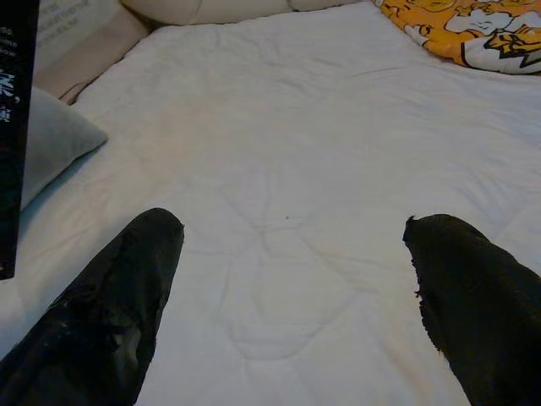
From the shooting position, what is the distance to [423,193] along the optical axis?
369 millimetres

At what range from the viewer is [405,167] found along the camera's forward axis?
405 mm

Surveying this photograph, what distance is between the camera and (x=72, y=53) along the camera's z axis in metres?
0.75

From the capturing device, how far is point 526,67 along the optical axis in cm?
53.8

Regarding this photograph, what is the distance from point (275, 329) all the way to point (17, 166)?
0.729 feet

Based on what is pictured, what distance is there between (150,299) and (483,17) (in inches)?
36.85

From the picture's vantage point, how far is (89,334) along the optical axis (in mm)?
58

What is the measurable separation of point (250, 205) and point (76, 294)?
1.052 feet

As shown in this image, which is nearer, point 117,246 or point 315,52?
point 117,246

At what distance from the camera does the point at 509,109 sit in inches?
18.67

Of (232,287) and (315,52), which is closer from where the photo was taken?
(232,287)

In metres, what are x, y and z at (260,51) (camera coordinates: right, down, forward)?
(-0.023, -0.341, 0.775)

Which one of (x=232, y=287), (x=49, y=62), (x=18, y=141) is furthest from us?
(x=49, y=62)

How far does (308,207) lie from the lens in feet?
1.22

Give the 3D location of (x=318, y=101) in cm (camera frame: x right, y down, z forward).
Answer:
(7.8, -16.4, 56.0)

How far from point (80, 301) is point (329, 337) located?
0.23 meters

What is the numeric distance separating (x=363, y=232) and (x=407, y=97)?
30.3 cm

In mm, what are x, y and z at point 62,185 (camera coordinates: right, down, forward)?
(-270, -21, 441)

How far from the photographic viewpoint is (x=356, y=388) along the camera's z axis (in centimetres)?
23.6

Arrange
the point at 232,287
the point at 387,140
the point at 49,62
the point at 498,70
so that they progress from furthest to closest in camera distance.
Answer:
the point at 49,62 → the point at 498,70 → the point at 387,140 → the point at 232,287

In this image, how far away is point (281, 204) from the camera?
38.0cm

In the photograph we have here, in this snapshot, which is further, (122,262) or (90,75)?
(90,75)

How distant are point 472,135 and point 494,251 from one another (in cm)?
43.2
